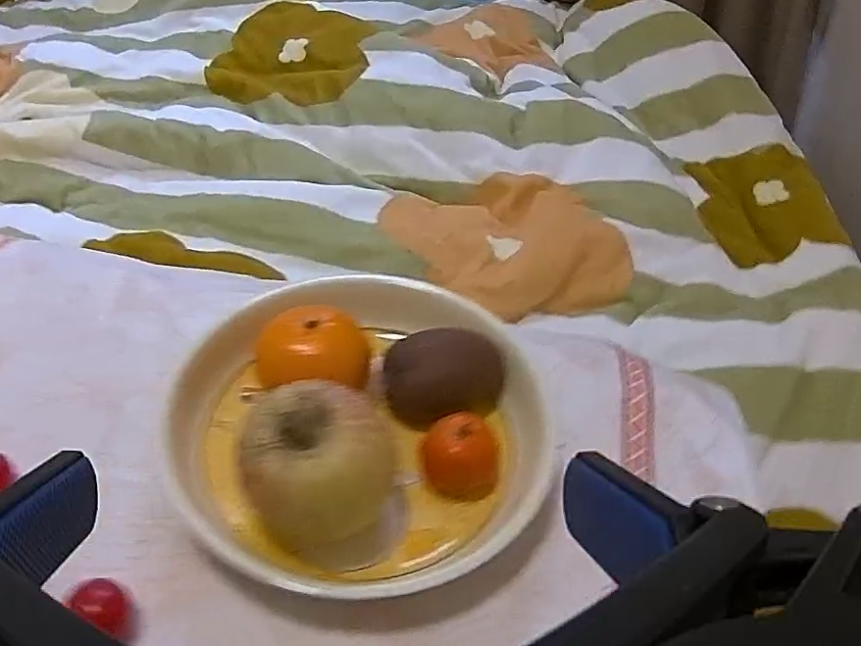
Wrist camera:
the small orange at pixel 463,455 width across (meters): 0.039
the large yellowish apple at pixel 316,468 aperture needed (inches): 2.6
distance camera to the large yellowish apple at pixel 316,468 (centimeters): 29.7
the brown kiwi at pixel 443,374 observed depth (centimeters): 36.8
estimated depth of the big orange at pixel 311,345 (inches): 14.4
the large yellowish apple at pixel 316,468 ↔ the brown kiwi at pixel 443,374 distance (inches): 3.9
